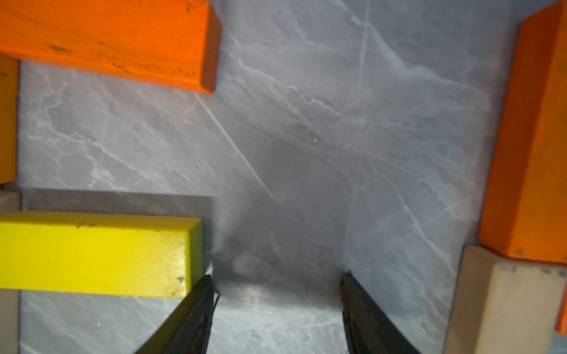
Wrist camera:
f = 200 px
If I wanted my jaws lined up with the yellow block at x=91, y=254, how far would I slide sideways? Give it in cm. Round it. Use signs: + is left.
8
